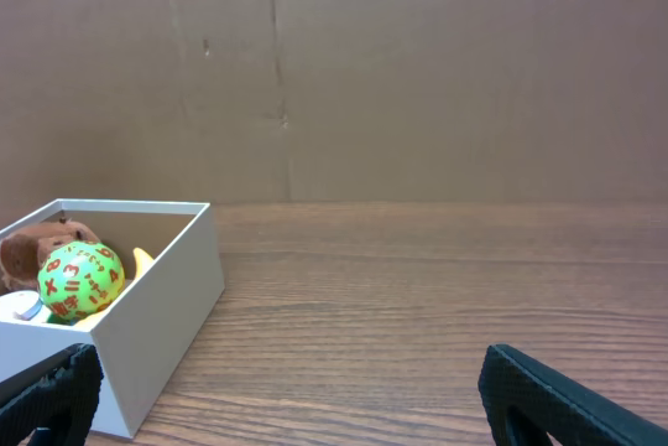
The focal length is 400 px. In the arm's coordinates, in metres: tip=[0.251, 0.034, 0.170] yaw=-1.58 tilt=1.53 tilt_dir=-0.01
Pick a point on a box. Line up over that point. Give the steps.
Box: pixel (160, 309)
Spot straight below the gripper: below the picture
Offset right in the picture: about -0.108 m
Offset up in the picture: about 0.178 m
Picture right, in the arm's axes = (cos(yaw), sin(yaw)) = (cos(-1.58), sin(-1.58)) = (-0.009, -1.000)
Picture up, in the arm's axes = (-sin(yaw), cos(yaw)) = (1.000, -0.009)
Move = offset right * picture right + offset up * picture up = -0.108 * (-0.009, -1.000) + 0.178 * (1.000, -0.009) = (0.179, 0.106) m
New position = tip + move = (0.251, 0.034) + (0.179, 0.106) = (0.430, 0.140) m
Length of the move = sqrt(0.179^2 + 0.106^2) = 0.208 m
Lined up before the move (within 0.02 m)? 0.208 >= 0.02, so no
